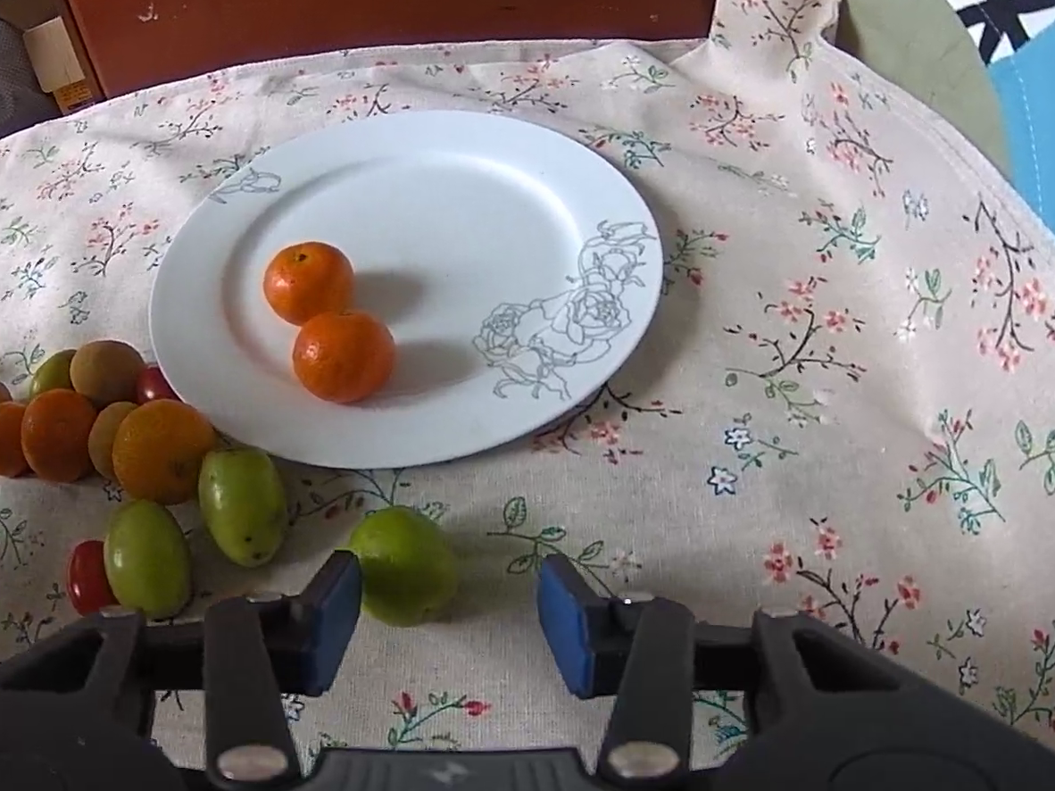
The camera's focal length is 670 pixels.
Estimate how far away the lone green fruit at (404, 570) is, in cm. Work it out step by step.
Physical span ≈ 3.1 cm
Opposite edges: (386, 508), (420, 622)
Apparent span = √((420 − 386)² + (622 − 508)²) = 119 px
Depth = focal length × physical span / apparent span = 670 × 3.1 / 119 = 17.5 cm
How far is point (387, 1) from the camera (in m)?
0.341
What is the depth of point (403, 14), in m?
0.349
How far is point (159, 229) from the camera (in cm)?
30.4
